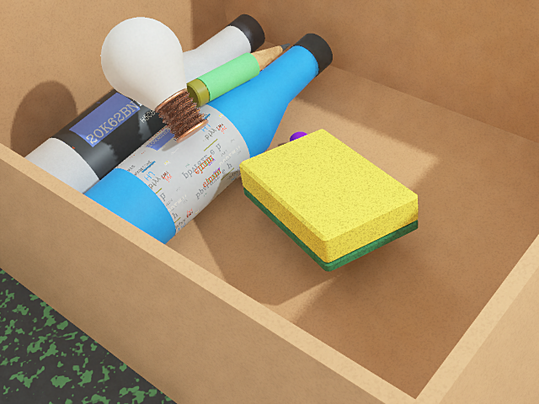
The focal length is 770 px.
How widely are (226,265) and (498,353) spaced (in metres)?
0.258

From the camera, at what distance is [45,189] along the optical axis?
1.106ft

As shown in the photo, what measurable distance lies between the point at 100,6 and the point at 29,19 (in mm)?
62

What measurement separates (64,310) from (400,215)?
219mm

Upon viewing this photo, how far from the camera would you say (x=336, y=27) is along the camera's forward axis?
1.956ft

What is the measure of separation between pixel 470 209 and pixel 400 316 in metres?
0.095

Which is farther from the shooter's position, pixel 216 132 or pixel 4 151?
pixel 216 132

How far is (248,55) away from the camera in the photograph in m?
0.532

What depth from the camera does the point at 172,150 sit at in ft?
1.646

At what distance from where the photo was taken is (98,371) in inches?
18.44

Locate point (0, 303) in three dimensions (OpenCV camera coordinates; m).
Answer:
(-0.181, 0.068, 0.518)

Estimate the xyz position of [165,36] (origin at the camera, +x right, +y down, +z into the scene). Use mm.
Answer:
(-65, -103, 478)

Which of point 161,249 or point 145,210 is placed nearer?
point 161,249

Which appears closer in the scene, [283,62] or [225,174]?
[225,174]

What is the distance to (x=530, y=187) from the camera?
0.510 m

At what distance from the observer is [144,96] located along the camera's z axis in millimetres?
482

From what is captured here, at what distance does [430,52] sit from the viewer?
0.547m
